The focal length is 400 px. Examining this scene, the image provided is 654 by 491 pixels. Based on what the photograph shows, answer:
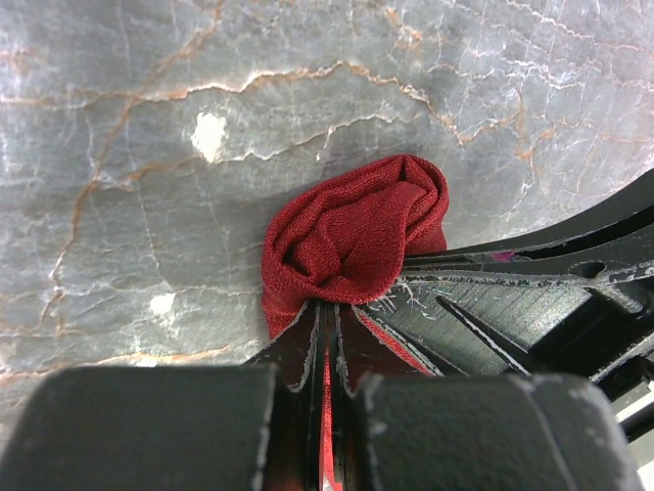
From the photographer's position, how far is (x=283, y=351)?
8.8 centimetres

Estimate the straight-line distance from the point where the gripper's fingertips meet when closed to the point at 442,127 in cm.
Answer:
8.2

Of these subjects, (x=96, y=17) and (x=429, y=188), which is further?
(x=429, y=188)

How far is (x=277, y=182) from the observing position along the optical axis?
133 millimetres

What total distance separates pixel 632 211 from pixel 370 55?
0.340 feet

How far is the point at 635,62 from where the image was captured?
213mm

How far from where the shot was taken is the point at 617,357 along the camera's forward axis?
0.12 metres

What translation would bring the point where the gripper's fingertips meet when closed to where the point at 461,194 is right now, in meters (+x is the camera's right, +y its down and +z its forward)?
(0.062, -0.043, 0.037)

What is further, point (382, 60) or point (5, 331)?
point (382, 60)

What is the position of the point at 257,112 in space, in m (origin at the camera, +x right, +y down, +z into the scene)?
(-0.023, -0.040, 0.119)

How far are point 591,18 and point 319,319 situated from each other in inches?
7.19

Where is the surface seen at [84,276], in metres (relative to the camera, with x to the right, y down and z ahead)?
(-0.072, 0.009, 0.114)

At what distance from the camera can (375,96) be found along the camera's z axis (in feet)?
0.45

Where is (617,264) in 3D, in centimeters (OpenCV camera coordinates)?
(8.5, 0.5, 11.8)

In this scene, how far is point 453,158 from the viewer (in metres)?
0.17

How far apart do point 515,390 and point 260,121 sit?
0.353 feet

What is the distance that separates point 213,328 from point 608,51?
0.742 feet

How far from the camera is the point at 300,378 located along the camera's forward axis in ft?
0.24

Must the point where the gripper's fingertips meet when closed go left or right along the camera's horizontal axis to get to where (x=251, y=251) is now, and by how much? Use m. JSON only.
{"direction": "left", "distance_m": 0.027}

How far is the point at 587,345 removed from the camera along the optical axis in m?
0.13

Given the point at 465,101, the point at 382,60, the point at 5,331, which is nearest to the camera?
the point at 5,331

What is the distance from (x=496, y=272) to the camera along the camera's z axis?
0.13 meters

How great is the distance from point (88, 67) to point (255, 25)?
4.3cm

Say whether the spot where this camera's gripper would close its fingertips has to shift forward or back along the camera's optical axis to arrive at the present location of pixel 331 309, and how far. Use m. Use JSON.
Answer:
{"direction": "back", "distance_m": 0.024}

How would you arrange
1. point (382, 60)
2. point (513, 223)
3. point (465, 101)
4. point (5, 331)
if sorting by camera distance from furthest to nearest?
point (513, 223)
point (465, 101)
point (382, 60)
point (5, 331)

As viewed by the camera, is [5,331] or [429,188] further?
[429,188]

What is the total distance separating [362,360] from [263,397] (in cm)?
4.5
